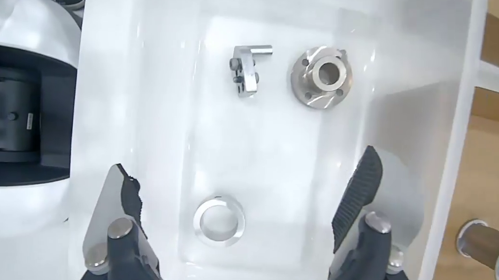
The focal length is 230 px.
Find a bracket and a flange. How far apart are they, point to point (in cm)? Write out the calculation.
Bracket: pixel (246, 70), depth: about 19.9 cm
Flange: pixel (320, 76), depth: about 20.4 cm
Difference across the image: about 6.5 cm
Depth difference = 20.4 - 19.9 = 0.5 cm
Straight-line distance = sqrt(difference across the image^2 + depth difference^2) = sqrt(6.5^2 + 0.5^2) = 6.5 cm
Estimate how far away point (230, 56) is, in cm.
21.4
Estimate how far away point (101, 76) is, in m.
0.21
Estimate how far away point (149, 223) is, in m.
0.22
